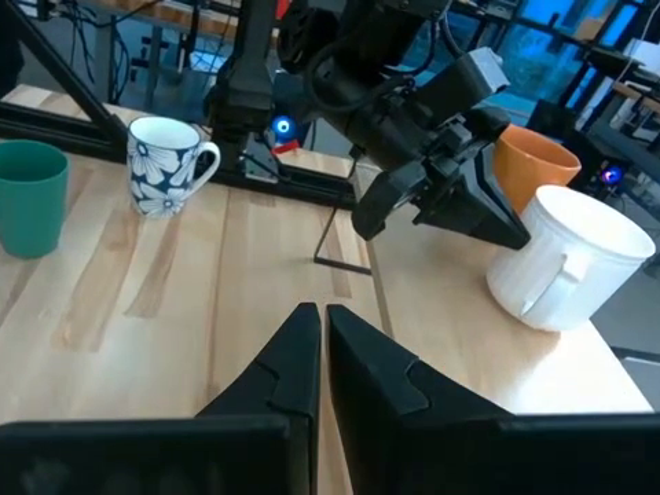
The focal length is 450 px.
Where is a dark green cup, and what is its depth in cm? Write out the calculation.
Position in the image: (21, 165)
Opposite edges: (22, 140), (22, 257)
Size in pixels = 257 − 140 = 117 px
Real size ≈ 11.8 cm
Depth = focal length × real size ÷ size in pixels = 450 × 11.8 ÷ 117 = 45.4 cm
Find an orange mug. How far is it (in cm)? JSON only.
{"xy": [534, 162], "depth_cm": 38.2}
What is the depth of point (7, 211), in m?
0.413
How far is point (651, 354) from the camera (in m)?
2.157
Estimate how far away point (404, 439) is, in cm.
5.9
